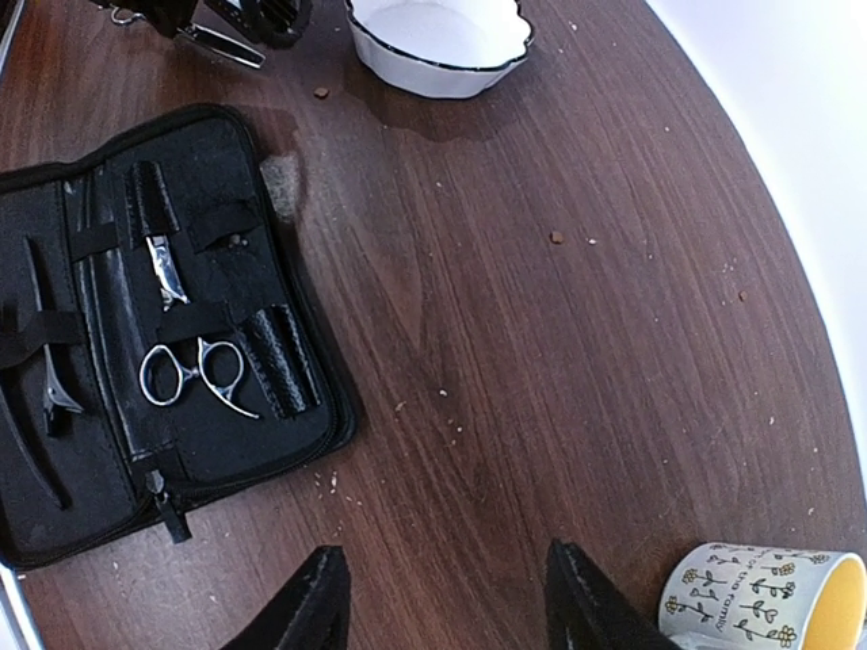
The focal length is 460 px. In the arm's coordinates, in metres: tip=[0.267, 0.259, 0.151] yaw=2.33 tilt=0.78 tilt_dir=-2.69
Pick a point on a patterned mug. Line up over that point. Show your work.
Patterned mug: pixel (733, 596)
Spot straight below the gripper: (369, 512)
Offset right in the image ≈ 0.190 m
Offset up in the image ≈ -0.067 m
Image right, in the arm's axes = (cos(yaw), sin(yaw)) = (cos(2.33), sin(2.33)) = (-0.688, 0.725)
Image up, in the arm's axes = (-sin(yaw), cos(yaw)) = (-0.725, -0.688)
Move = offset right × image right + offset up × image up = 0.190 × (-0.688, 0.725) + (-0.067) × (-0.725, -0.688) = (-0.082, 0.184) m
Target = tip + move = (0.267, 0.259) + (-0.082, 0.184) = (0.185, 0.443) m
Length of the move = √((-0.082)² + 0.184²) = 0.201 m
Lined up already (within 0.02 m)? 0.201 ≥ 0.02, so no
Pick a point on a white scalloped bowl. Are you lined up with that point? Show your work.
White scalloped bowl: pixel (431, 48)
Spot straight below the gripper: (369, 512)
Offset right in the image ≈ 0.030 m
Offset up in the image ≈ 0.319 m
Image right, in the arm's axes = (cos(yaw), sin(yaw)) = (cos(2.33), sin(2.33)) = (-0.688, 0.725)
Image up, in the arm's axes = (-sin(yaw), cos(yaw)) = (-0.725, -0.688)
Move = offset right × image right + offset up × image up = 0.030 × (-0.688, 0.725) + 0.319 × (-0.725, -0.688) = (-0.252, -0.198) m
Target = tip + move = (0.267, 0.259) + (-0.252, -0.198) = (0.015, 0.061) m
Length of the move = √((-0.252)² + (-0.198)²) = 0.320 m
Lined up (within 0.02 m)? 0.320 ≥ 0.02, so no
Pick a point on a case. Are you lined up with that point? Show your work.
Case: pixel (95, 474)
Spot straight below the gripper: (369, 512)
Offset right in the image ≈ -0.145 m
Offset up in the image ≈ 0.009 m
Image right, in the arm's axes = (cos(yaw), sin(yaw)) = (cos(2.33), sin(2.33)) = (-0.688, 0.725)
Image up, in the arm's axes = (-sin(yaw), cos(yaw)) = (-0.725, -0.688)
Move = offset right × image right + offset up × image up = -0.145 × (-0.688, 0.725) + 0.009 × (-0.725, -0.688) = (0.093, -0.111) m
Target = tip + move = (0.267, 0.259) + (0.093, -0.111) = (0.360, 0.148) m
Length of the move = √(0.093² + (-0.111)²) = 0.145 m
Lined up (within 0.02 m)? 0.145 ≥ 0.02, so no
